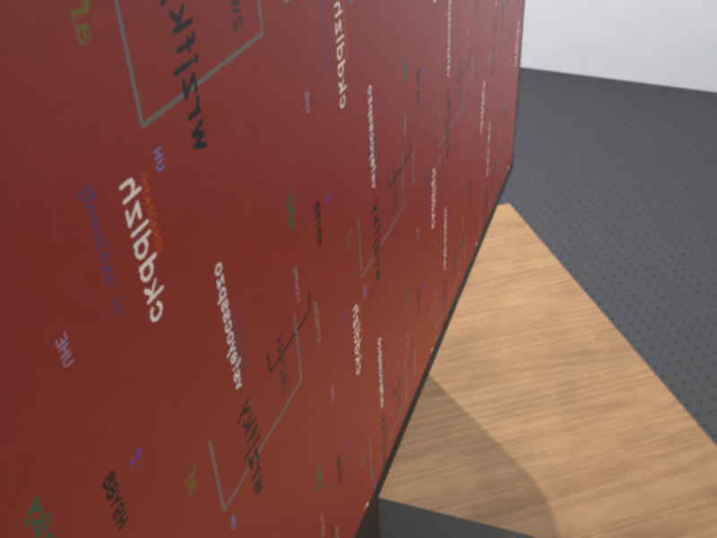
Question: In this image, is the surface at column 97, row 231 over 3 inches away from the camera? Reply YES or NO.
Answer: YES.

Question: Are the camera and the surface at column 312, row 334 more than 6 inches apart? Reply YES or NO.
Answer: YES.

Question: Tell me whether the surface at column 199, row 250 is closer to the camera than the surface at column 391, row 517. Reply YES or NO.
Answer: YES.

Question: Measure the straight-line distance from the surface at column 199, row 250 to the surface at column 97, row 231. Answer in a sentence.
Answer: The straight-line distance between the surface at column 199, row 250 and the surface at column 97, row 231 is 1.3 inches.

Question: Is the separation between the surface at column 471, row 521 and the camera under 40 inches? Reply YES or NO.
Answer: YES.

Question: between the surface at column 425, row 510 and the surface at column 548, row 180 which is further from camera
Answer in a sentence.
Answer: Of the surface at column 425, row 510 and the surface at column 548, row 180, the more distant from the viewpoint is the surface at column 548, row 180.

